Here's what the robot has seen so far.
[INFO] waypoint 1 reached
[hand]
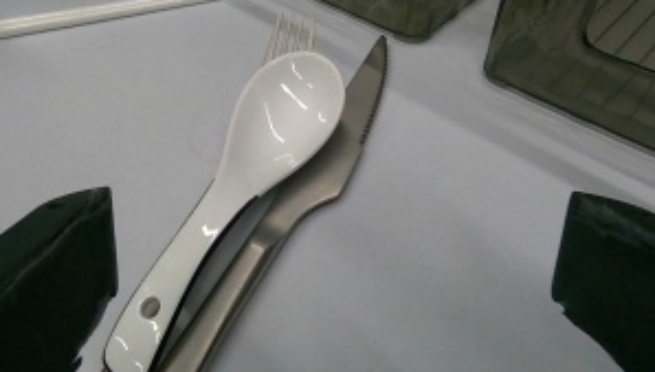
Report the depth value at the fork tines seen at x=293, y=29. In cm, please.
24.5 cm

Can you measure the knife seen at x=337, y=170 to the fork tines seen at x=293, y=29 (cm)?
9.9 cm

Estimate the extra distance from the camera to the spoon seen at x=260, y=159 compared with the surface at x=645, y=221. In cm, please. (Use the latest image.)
9.6 cm

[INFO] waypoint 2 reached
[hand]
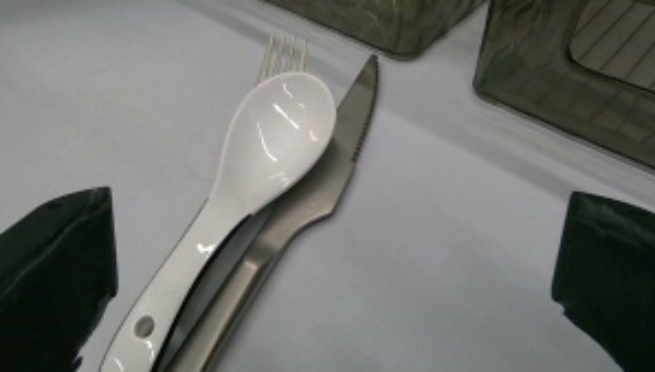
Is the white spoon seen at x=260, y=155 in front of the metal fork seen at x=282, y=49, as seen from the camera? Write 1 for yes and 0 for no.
1

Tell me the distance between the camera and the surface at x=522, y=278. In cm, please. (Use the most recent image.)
16.0 cm

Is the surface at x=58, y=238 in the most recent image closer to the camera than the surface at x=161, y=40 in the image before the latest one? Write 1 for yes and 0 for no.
1

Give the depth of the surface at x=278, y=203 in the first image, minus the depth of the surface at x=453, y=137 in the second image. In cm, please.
-2.7 cm

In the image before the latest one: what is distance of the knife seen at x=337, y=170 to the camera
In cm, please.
18.4 cm

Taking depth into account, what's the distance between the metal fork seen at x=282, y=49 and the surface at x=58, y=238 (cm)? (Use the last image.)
20.3 cm

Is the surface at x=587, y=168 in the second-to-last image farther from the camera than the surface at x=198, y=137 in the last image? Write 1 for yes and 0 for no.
0

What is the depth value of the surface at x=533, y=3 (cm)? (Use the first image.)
18.0 cm

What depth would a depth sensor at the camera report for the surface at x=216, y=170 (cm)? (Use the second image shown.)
19.6 cm

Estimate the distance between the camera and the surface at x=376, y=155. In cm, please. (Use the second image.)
19.8 cm

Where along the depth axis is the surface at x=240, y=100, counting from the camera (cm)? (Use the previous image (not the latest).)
18.8 cm

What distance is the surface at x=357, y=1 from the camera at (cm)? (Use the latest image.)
23.1 cm

